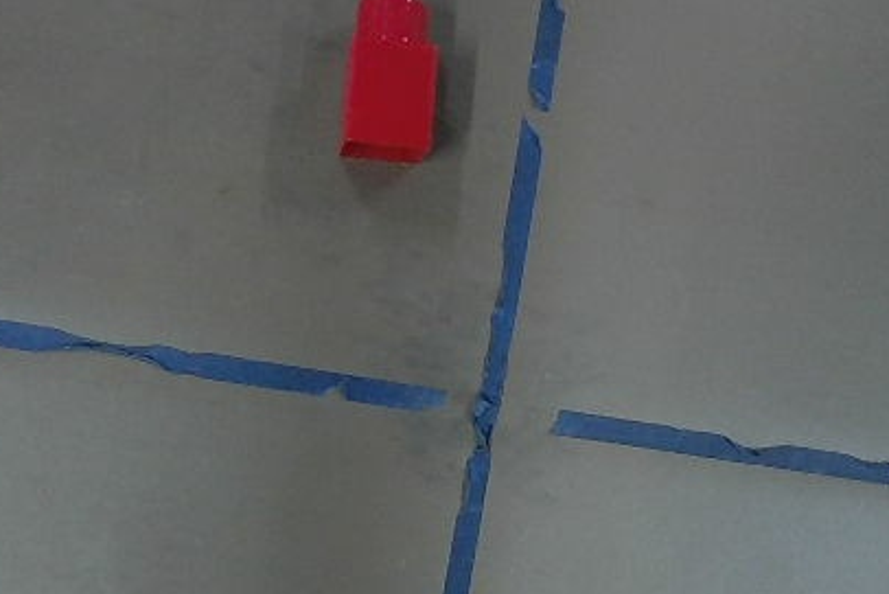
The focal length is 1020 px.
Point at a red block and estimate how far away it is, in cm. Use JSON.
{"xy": [390, 99], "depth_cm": 35.8}
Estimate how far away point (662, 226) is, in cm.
40.7
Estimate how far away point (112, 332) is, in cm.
38.4
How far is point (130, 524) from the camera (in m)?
0.389
